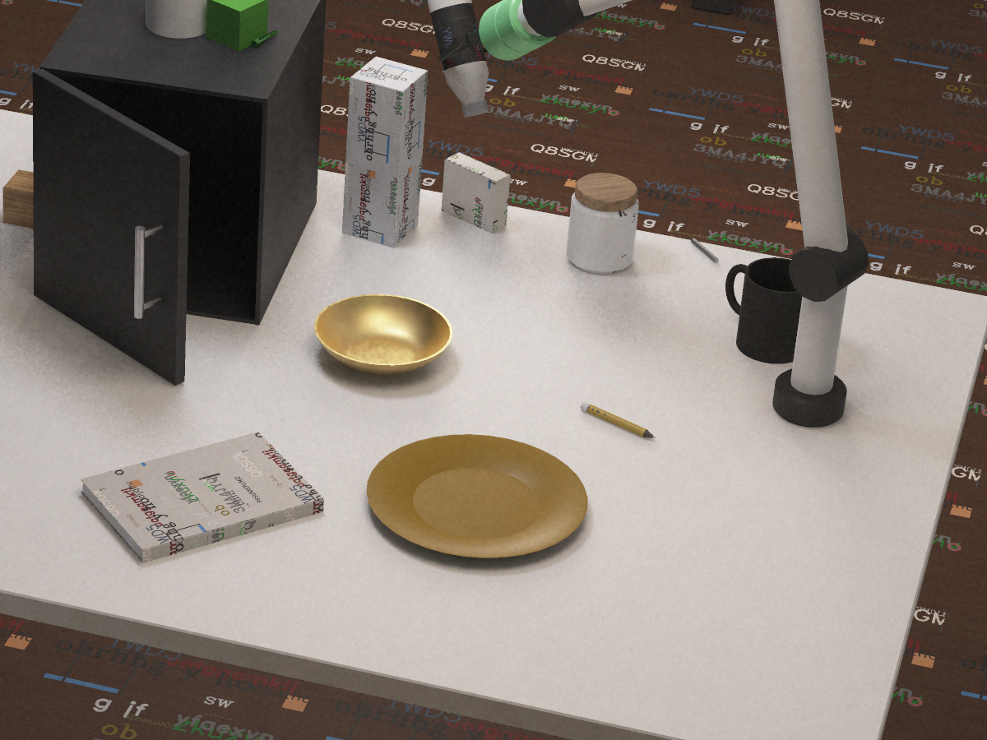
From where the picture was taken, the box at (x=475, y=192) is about 12.8 feet away.
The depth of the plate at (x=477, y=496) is 11.1 feet.
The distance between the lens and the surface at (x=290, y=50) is 11.9 feet.
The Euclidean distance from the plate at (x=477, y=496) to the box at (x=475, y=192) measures 2.0 feet.
